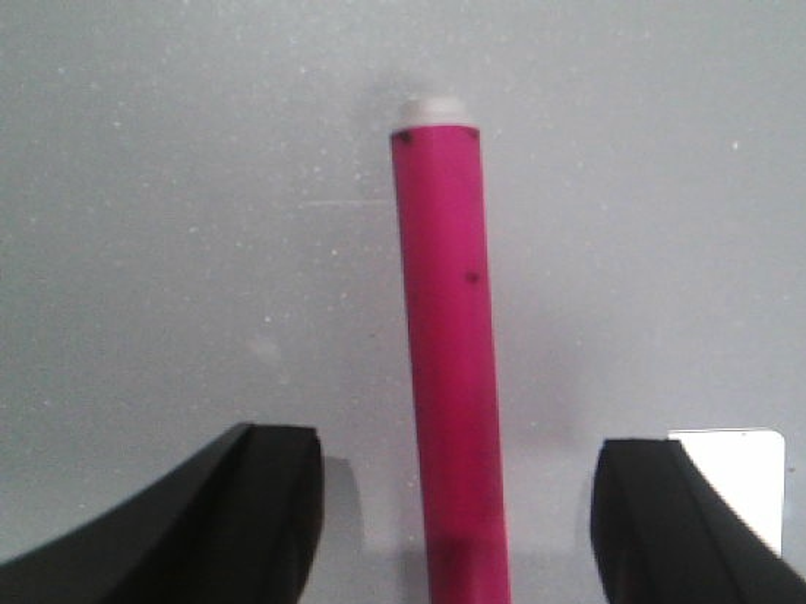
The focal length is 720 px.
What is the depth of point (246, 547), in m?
0.08
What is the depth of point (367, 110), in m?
0.13
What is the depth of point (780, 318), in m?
0.14
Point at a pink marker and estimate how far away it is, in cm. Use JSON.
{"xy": [436, 145], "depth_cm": 12.0}
